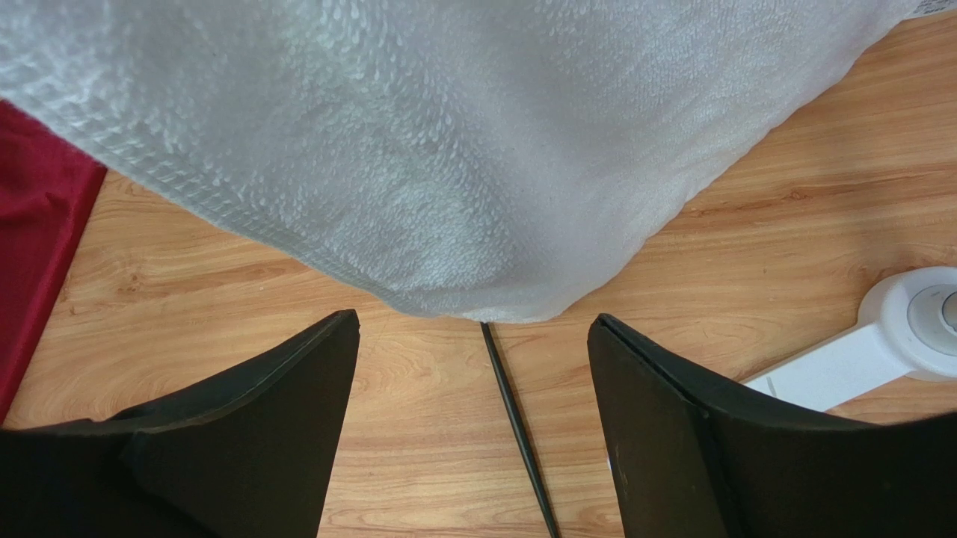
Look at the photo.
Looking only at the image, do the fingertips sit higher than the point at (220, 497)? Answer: yes
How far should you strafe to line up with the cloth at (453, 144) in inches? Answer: left by 0.1
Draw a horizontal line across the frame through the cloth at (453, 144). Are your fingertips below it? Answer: yes
